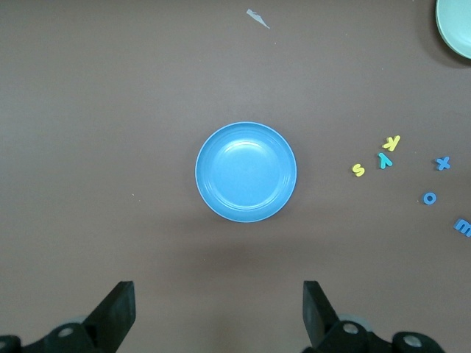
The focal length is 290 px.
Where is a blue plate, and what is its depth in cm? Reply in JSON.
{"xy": [246, 171], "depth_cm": 56.8}
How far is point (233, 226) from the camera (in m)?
0.59
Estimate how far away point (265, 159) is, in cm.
56.3
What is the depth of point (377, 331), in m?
0.61
